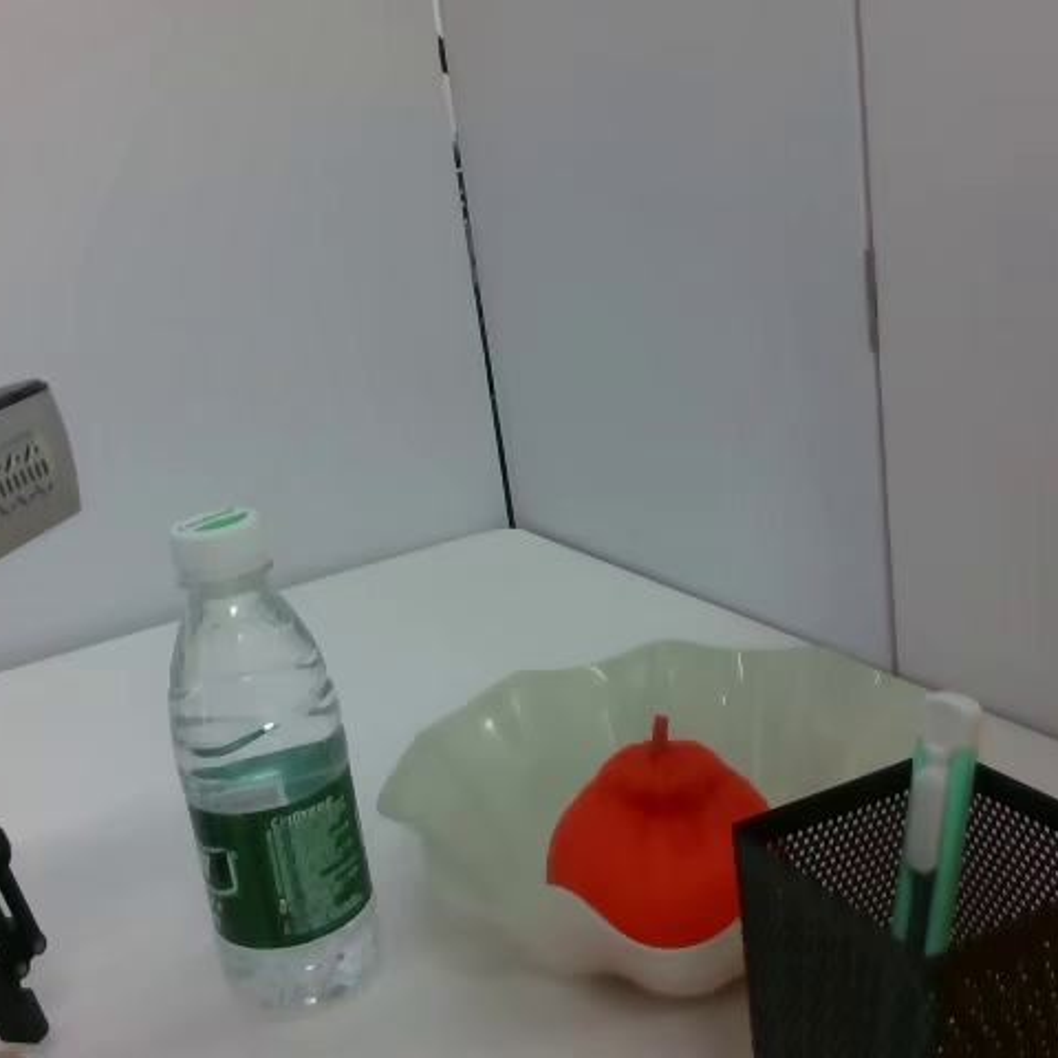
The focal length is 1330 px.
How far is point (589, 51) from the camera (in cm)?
76.0
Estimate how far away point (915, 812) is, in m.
0.360
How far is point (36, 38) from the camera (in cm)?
80.9
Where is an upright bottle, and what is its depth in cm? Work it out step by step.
Pixel: (265, 774)
Edges: (214, 515), (312, 1005)
Size in pixels = sqrt((312 - 214)**2 + (1005 - 515)**2) = 500 px
True size ~ 17.9 cm
Distance = focal length * true size / size in pixels = 1330 * 17.9 / 500 = 47.6 cm
